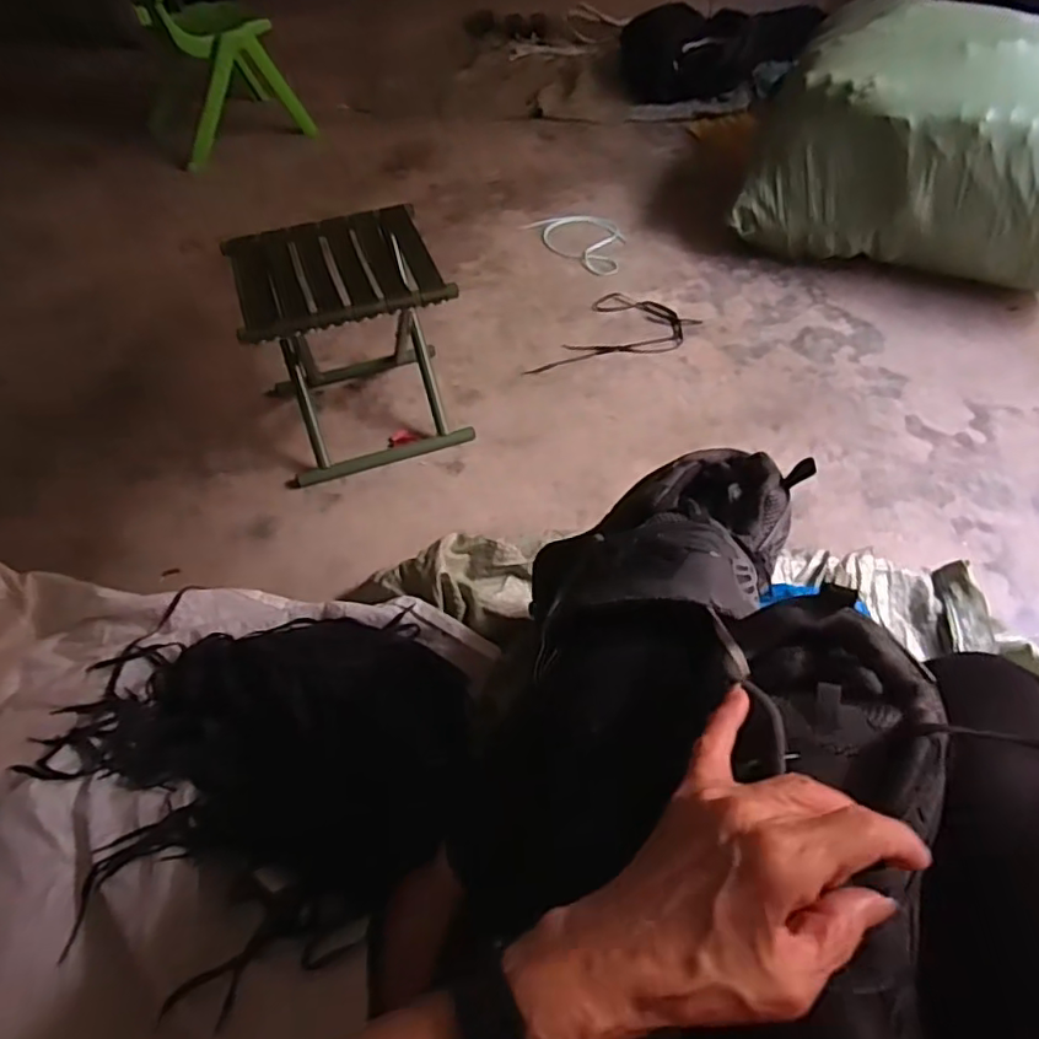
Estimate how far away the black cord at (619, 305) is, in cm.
139.5
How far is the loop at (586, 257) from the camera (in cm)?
165.4
